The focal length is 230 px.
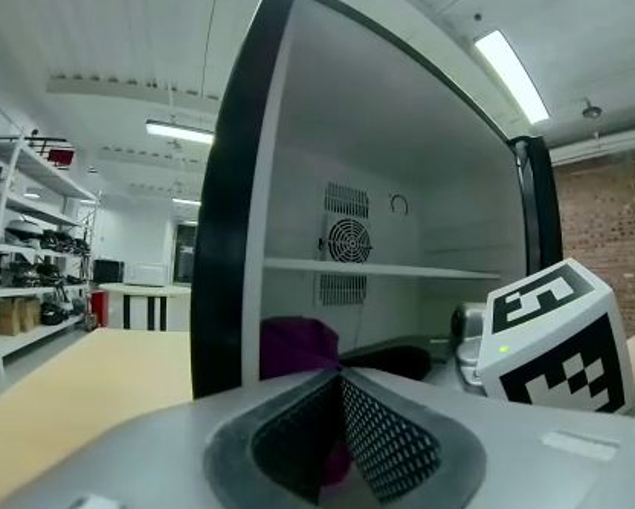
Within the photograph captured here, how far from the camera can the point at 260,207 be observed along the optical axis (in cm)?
11.0

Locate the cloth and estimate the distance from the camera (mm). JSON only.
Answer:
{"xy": [296, 343], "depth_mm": 158}

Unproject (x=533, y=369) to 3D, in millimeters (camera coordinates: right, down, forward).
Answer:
(79, 43, 59)

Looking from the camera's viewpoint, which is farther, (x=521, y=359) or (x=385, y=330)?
(x=385, y=330)

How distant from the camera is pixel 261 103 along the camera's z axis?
0.363 feet

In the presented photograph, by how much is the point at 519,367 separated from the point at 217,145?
161 millimetres

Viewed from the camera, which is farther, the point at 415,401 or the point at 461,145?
the point at 461,145

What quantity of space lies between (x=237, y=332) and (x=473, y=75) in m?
2.59

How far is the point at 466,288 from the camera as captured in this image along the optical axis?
0.35 m

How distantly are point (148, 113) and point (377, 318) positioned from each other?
3.38 meters

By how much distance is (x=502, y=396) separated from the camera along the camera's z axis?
6.4 cm

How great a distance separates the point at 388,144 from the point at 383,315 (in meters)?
0.29

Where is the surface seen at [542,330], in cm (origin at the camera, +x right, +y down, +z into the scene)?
(8.4, 2.9, 6.1)

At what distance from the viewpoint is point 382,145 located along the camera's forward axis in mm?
323

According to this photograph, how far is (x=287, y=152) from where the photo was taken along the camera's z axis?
336 mm

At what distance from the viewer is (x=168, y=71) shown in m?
1.79

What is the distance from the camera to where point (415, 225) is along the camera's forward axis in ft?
1.48

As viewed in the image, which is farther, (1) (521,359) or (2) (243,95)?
(2) (243,95)
